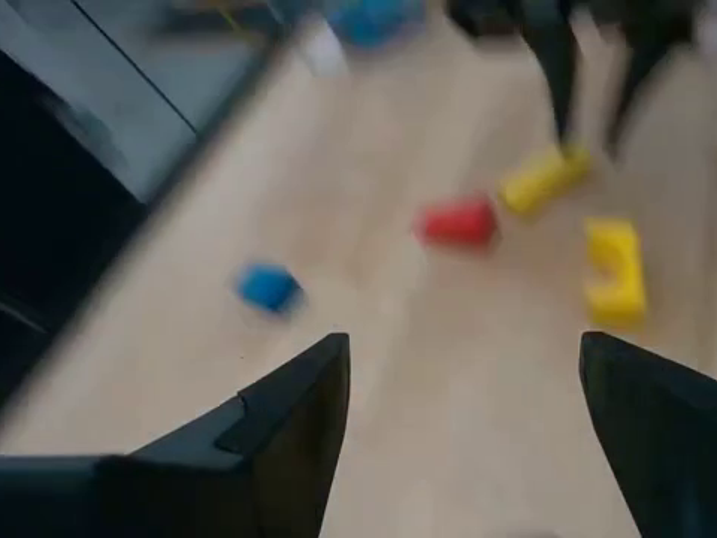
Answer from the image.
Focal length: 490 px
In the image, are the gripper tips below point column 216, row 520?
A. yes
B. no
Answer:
B
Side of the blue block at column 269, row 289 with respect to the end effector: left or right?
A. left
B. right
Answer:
A
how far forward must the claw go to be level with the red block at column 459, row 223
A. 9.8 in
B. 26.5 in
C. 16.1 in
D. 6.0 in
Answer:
A
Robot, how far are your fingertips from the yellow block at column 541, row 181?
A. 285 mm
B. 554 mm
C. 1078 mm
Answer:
A
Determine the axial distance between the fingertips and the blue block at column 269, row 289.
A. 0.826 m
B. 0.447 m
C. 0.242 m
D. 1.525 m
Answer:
C
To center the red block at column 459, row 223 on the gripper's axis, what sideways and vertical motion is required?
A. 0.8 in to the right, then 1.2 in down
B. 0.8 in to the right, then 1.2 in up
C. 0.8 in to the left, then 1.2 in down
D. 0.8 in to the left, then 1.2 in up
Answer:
A
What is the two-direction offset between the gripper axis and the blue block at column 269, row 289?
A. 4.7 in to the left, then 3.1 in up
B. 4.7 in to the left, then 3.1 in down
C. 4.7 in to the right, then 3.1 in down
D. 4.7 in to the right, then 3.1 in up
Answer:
B
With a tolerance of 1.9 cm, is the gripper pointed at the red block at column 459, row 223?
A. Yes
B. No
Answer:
B
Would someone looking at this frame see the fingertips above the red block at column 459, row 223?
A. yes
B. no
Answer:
B
